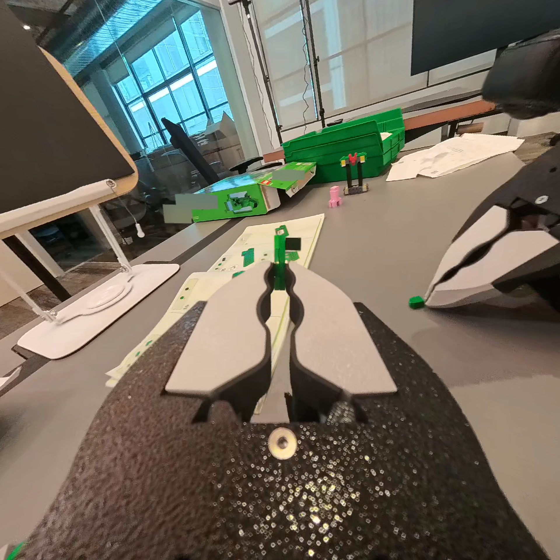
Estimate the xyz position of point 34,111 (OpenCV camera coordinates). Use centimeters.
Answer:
(-34.2, -23.4, 32.7)

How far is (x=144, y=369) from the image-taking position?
0.068 m

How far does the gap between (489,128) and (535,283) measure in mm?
4161

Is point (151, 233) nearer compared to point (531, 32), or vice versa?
point (531, 32)

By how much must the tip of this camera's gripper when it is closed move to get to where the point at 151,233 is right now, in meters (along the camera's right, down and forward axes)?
(-1.748, -0.626, 3.044)

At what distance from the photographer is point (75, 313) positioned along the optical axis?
0.382 metres

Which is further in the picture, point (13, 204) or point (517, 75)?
point (13, 204)

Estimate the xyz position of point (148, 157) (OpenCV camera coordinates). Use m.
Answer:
(-2.071, -1.916, 3.687)

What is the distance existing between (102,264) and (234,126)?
3.026m

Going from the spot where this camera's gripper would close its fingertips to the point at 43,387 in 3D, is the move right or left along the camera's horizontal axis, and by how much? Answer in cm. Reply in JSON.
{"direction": "left", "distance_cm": 26.6}

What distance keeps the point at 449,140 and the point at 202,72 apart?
193.70 inches

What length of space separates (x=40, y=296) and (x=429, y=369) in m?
3.649

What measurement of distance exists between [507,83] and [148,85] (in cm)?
613.7

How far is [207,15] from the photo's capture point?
10.802 feet

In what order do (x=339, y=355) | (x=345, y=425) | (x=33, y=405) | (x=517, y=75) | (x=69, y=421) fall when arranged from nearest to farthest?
(x=345, y=425), (x=339, y=355), (x=517, y=75), (x=69, y=421), (x=33, y=405)

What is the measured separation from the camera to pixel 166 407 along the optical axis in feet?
0.195

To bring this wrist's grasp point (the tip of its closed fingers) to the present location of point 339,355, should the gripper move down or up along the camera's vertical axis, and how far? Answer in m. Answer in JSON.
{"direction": "down", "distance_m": 0.033}

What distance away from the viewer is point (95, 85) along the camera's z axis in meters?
4.490

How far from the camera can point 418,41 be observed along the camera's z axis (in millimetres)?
1989

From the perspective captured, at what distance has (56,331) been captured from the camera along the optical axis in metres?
0.356

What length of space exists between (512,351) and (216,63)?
521.2 cm

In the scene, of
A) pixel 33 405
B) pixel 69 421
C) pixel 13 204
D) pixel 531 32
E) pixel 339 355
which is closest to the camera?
pixel 339 355

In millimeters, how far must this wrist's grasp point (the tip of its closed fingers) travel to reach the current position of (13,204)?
373

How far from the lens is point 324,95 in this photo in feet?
11.897

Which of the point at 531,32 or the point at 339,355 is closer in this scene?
the point at 339,355

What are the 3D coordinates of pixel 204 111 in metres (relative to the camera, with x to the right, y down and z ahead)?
(-1.389, -3.086, 4.312)

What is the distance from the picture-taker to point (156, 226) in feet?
10.812
